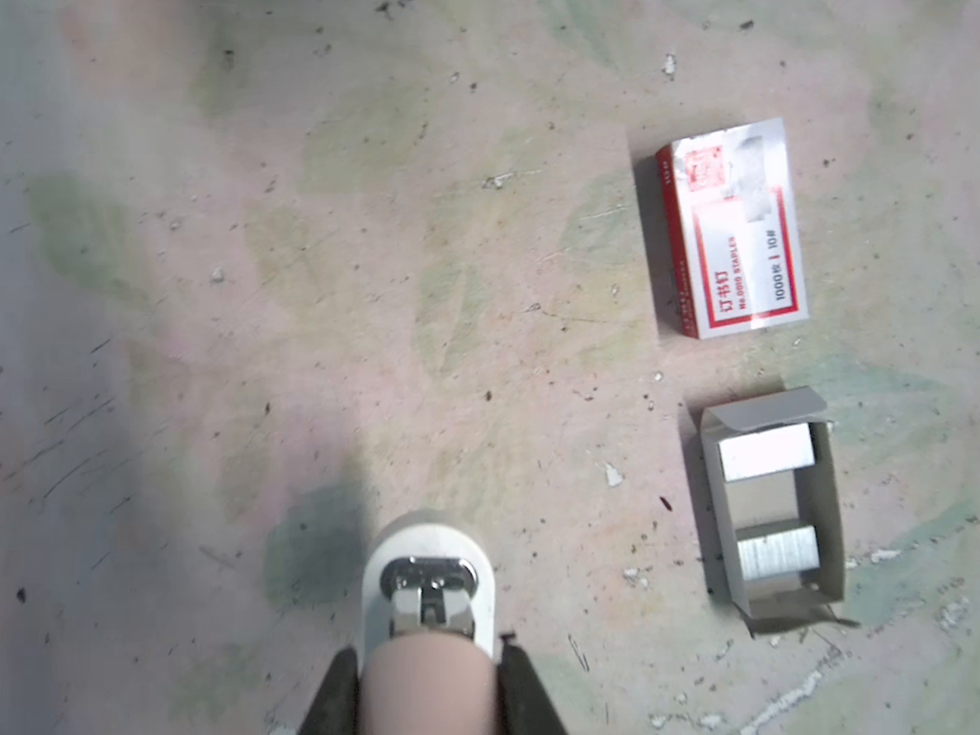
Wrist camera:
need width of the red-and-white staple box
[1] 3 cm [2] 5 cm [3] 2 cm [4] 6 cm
[1]
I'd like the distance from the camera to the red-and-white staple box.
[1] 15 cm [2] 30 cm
[1]
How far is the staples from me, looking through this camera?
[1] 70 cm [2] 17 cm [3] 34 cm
[2]
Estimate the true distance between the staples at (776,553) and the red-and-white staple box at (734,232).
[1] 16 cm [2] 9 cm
[2]
